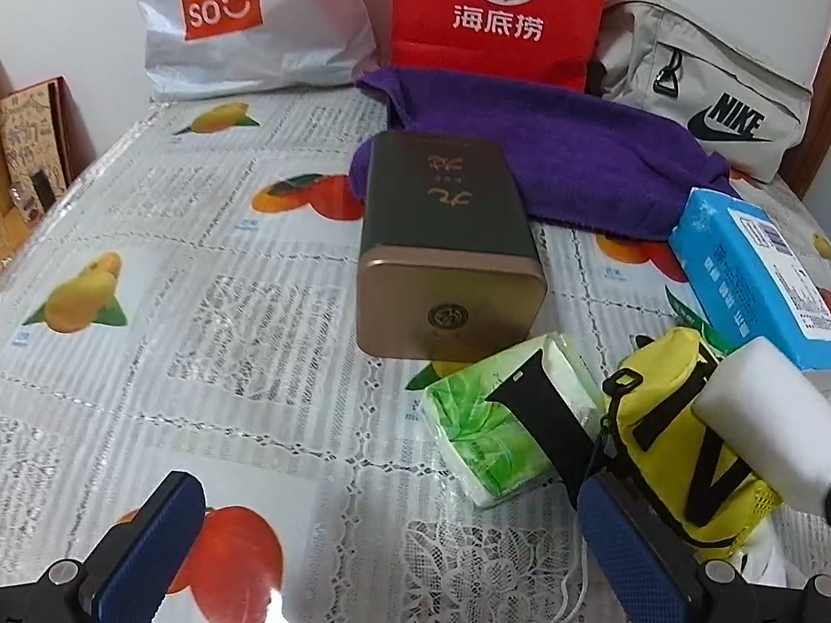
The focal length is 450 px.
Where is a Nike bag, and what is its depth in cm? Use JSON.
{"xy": [713, 98], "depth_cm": 36.7}
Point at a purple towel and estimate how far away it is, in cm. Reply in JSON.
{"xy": [546, 149], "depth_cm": 36.2}
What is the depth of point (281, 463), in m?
0.18
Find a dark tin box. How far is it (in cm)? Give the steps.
Pixel: (444, 236)
Edges: (360, 241), (541, 262)
Size in pixels = √((541 - 360)² + (262 - 241)²) = 182 px
Actual size ≈ 7.6 cm
Depth = focal length × actual size / size in pixels = 450 × 7.6 / 182 = 18.8 cm
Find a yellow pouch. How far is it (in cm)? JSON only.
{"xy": [677, 426], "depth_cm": 16.9}
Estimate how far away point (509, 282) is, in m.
0.18
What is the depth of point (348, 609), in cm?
14.6
